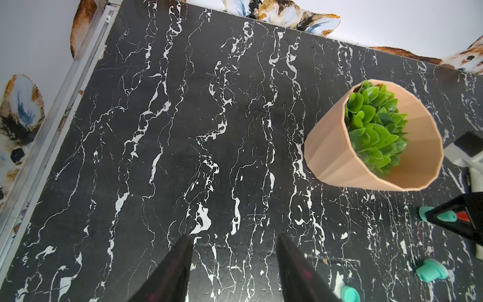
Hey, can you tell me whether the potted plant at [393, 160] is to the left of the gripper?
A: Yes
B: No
B
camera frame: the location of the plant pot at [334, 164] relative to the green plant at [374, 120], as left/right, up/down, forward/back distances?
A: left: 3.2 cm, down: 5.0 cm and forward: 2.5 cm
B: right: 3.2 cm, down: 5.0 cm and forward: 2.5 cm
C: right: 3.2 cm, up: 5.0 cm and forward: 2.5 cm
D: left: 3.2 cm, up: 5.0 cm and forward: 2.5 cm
A
